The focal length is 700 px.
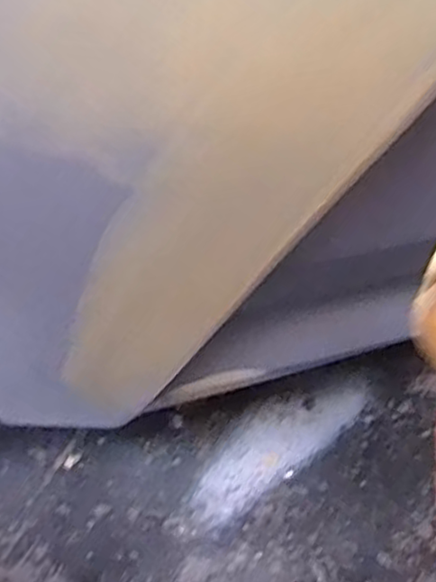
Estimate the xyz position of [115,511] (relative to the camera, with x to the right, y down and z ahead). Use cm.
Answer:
(-9.2, 20.7, 71.8)

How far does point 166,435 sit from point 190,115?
1.770 feet

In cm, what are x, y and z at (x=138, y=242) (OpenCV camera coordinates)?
(-3.3, -2.2, 31.8)

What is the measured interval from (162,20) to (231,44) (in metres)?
0.023

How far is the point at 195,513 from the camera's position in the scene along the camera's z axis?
708mm

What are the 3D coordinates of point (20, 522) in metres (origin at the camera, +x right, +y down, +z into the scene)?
(-0.180, 0.215, 0.724)

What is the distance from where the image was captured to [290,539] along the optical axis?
0.685 metres

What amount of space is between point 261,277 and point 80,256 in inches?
3.48

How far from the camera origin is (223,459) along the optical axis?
0.729 m

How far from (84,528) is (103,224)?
1.598 ft

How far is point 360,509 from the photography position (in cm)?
69.0

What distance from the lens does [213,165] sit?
0.275 metres

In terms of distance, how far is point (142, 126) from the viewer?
251 mm

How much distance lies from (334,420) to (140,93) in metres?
0.553

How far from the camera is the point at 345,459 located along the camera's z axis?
0.715 m

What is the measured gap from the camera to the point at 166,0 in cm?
21.1

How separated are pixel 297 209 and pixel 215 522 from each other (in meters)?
0.473

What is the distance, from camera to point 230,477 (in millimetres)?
720
